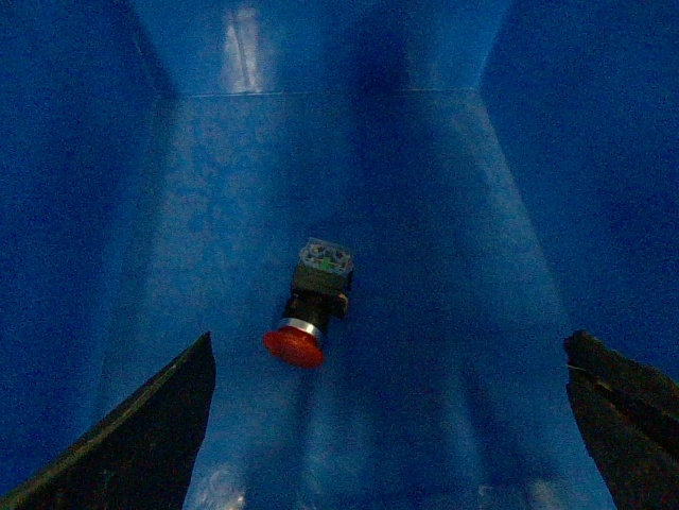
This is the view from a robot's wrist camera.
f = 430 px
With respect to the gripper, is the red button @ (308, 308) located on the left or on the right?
Left
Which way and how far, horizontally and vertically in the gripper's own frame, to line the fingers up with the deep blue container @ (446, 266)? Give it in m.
Right by 0.064 metres / down by 0.092 metres
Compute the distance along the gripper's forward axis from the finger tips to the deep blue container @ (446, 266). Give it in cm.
About 19.6 centimetres
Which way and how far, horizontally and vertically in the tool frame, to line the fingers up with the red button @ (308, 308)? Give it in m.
Left by 0.032 metres / down by 0.084 metres
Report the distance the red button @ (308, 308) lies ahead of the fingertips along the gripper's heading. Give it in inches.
About 5.3 inches
